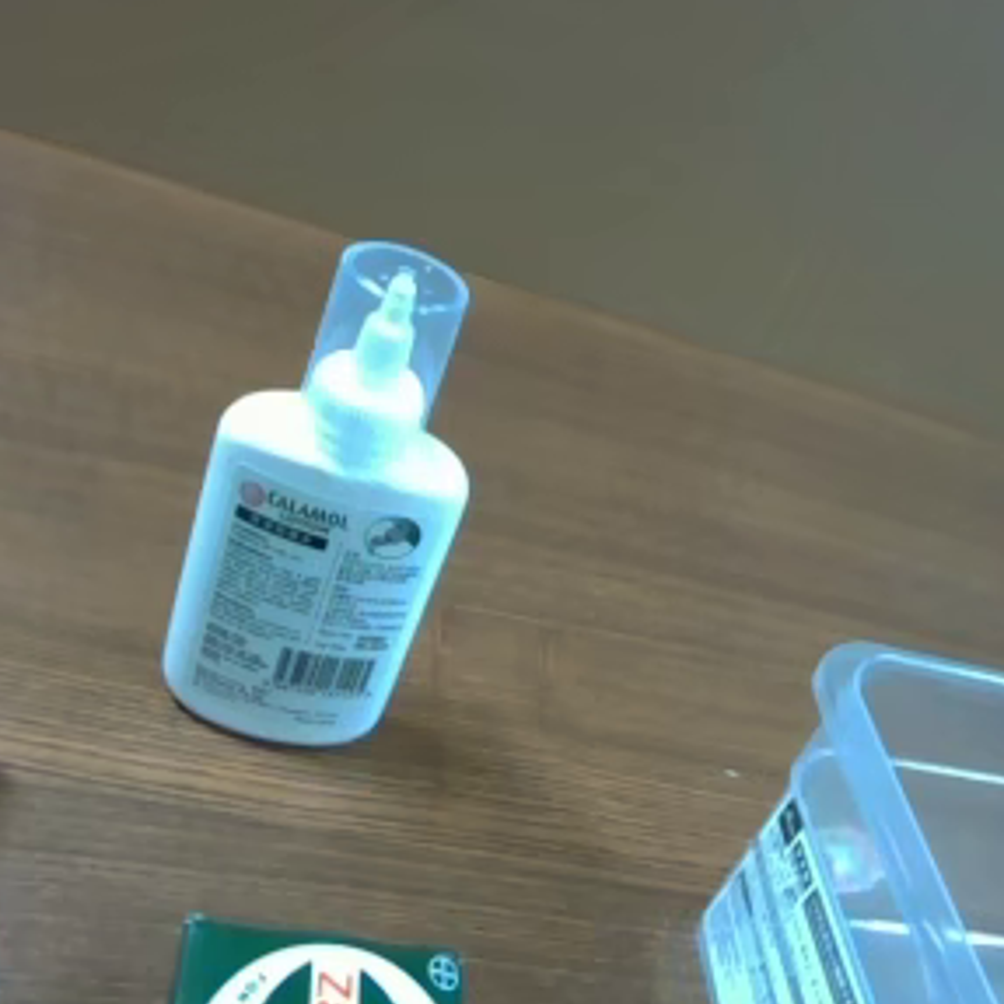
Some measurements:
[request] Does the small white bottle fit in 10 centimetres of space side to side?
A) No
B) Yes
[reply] B) Yes
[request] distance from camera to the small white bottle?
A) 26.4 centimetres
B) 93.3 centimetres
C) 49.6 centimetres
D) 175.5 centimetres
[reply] A) 26.4 centimetres
